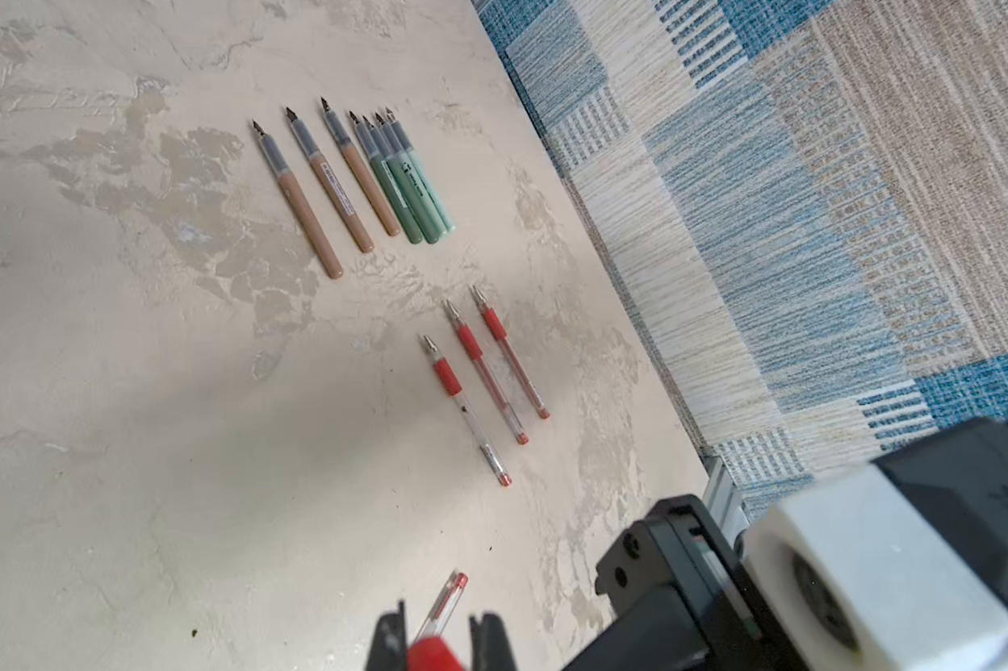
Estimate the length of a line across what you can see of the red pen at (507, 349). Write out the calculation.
True size ≈ 14.0 cm
Opposite edges: (473, 285), (545, 419)
Apparent size = √((545 - 473)² + (419 - 285)²) = 152 px
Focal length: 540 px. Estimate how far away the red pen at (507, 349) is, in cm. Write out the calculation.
Distance from the camera = focal length · true size / apparent size = 540 · 14.0 / 152 = 49.7 cm
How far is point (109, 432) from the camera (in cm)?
27.4
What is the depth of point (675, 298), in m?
0.767
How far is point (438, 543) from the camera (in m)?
0.391
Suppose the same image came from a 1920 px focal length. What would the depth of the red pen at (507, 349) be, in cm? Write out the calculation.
Distance from the camera = focal length · true size / apparent size = 1920 · 14.0 / 152 = 176.8 cm
